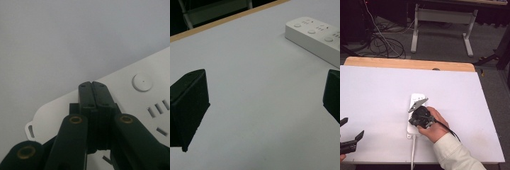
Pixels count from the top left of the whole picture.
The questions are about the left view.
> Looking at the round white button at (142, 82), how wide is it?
roughly 15 millimetres
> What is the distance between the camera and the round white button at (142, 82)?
roughly 119 millimetres
